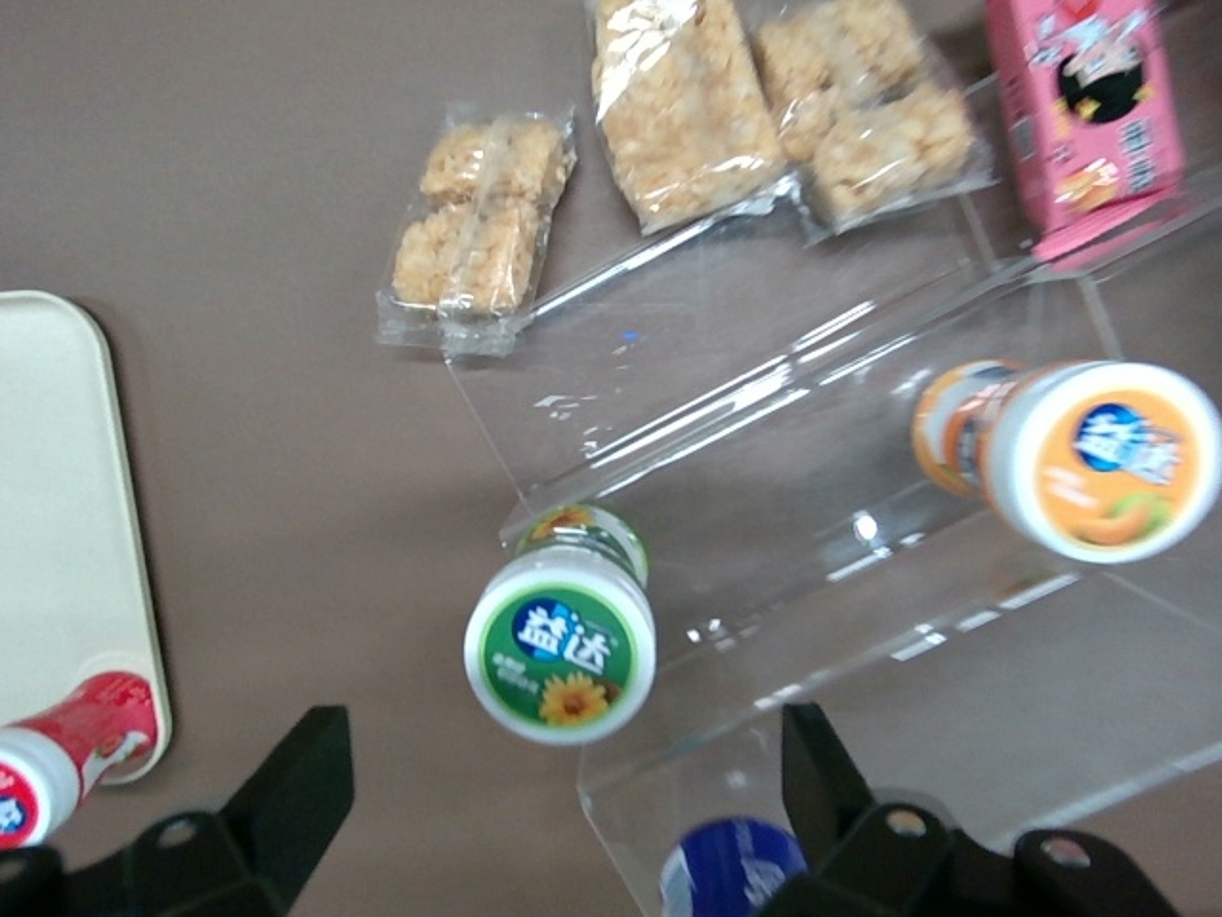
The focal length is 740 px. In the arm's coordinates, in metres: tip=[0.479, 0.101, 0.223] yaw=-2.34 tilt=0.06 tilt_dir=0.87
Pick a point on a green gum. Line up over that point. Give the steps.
Green gum: pixel (560, 665)
Where the gripper would land: (596, 624)
Error right in the image ~ -0.011 m
Error up in the image ~ -0.012 m
Image right, in the arm's axes = (cos(yaw), sin(yaw)) = (cos(-2.34), sin(-2.34)) = (-0.696, -0.718)
Image up, in the arm's axes = (-sin(yaw), cos(yaw)) = (0.718, -0.696)
Move = error right * image right + error up * image up = -0.011 * (-0.696, -0.718) + (-0.012) * (0.718, -0.696) = (-0.001, 0.016) m
Target = tip + move = (0.479, 0.101) + (-0.001, 0.016) = (0.478, 0.117) m
Distance to move = sqrt((-0.001)**2 + 0.016**2) = 0.016 m
Already lined up (within 0.02 m)? 0.016 < 0.02, so yes
